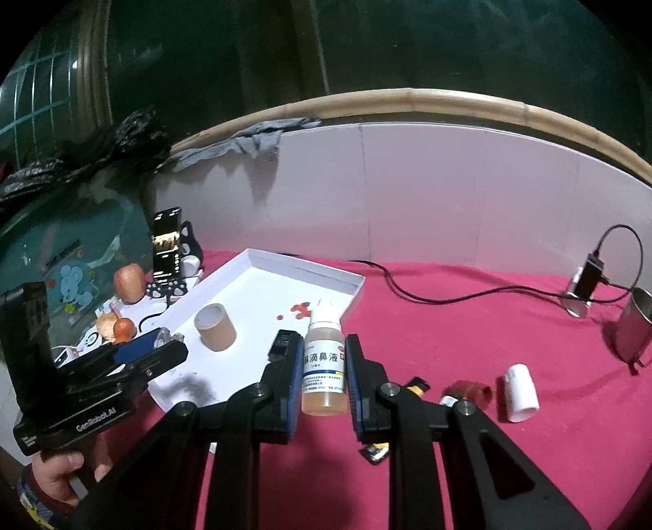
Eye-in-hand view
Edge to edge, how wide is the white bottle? The white bottle: about 0.7 inches.
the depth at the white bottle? Roughly 3.9 inches from the viewpoint.
